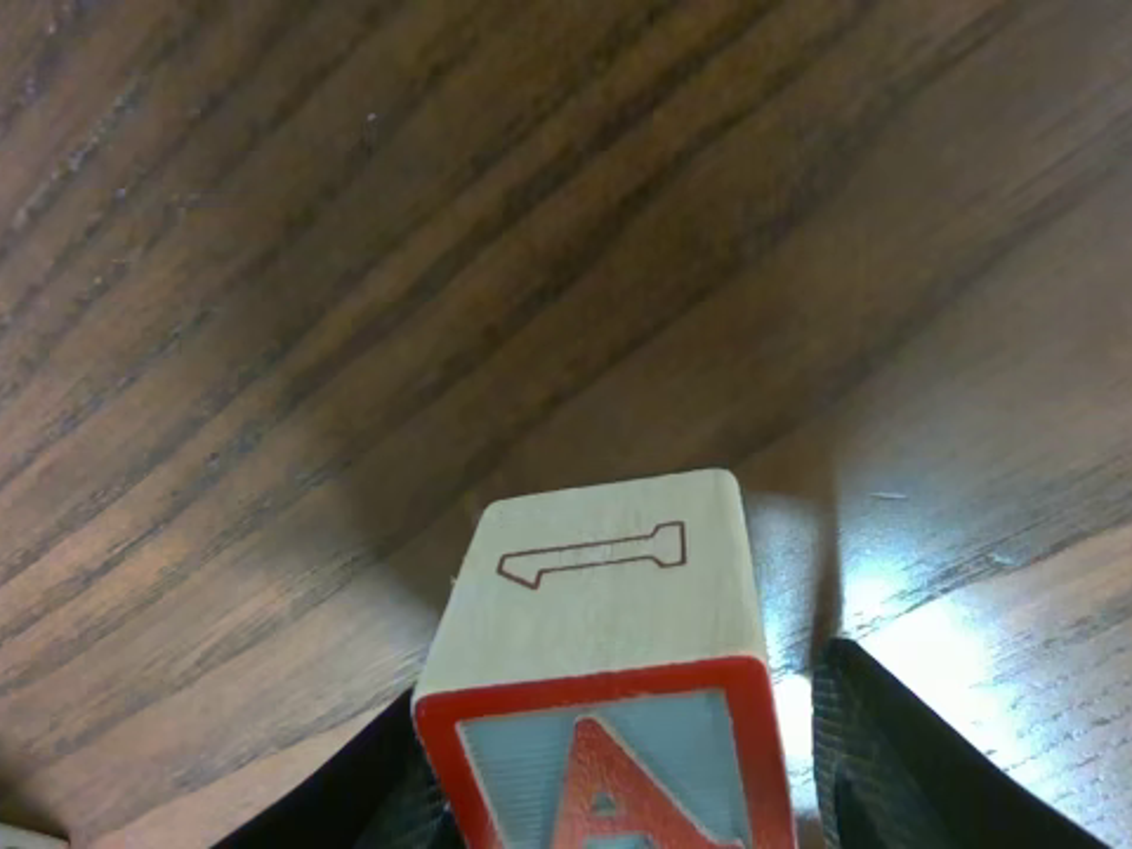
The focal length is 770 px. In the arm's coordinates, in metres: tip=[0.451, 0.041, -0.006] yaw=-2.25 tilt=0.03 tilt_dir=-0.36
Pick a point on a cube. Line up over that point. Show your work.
Cube: pixel (593, 699)
Going straight down, the gripper lands at: (645, 671)
Offset right in the image ~ -0.005 m
Offset up in the image ~ 0.023 m, ignoring height (the point only appears below the landing spot because of the viewpoint)
Image right, in the arm's axes = (cos(yaw), sin(yaw)) = (cos(-2.25), sin(-2.25)) = (-0.628, -0.778)
Image up, in the arm's axes = (-sin(yaw), cos(yaw)) = (0.778, -0.628)
Move = offset right * image right + offset up * image up = -0.005 * (-0.628, -0.778) + 0.023 * (0.778, -0.628) = (0.021, -0.011) m
Target = tip + move = (0.451, 0.041) + (0.021, -0.011) = (0.472, 0.030) m
Length of the move = sqrt(0.021**2 + (-0.011)**2) = 0.024 m
Lined up before the move (within 0.02 m)? 0.024 >= 0.02, so no
